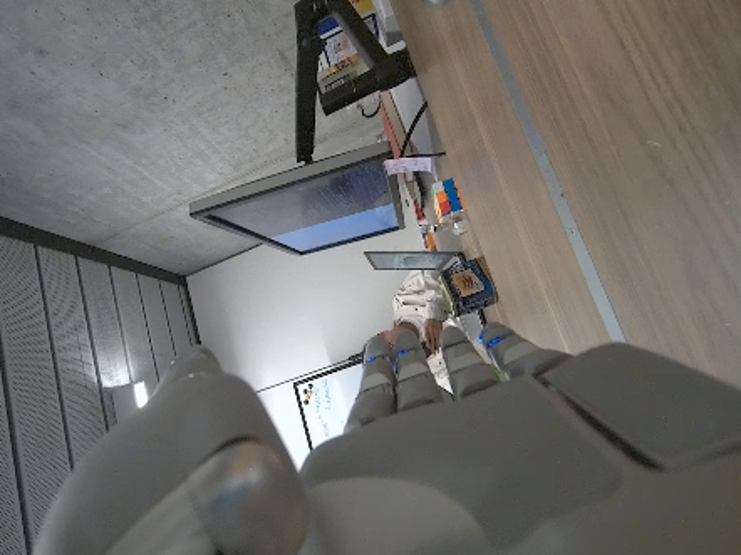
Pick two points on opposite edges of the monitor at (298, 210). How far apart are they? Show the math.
Actual size ≈ 35.3 cm
Endpoints: (229, 231), (395, 183)
Apparent size = sqrt((395 - 229)^2 + (231 - 183)^2) = 173 px
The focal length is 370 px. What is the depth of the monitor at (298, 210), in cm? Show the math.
Depth = focal length * actual size / apparent size = 370 * 35.3 / 173 = 75.5 cm
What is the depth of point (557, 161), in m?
0.26
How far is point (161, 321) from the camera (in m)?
2.24
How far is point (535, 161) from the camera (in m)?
0.30
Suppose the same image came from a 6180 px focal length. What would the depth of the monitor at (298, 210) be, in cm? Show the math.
Depth = focal length * actual size / apparent size = 6180 * 35.3 / 173 = 1261.0 cm
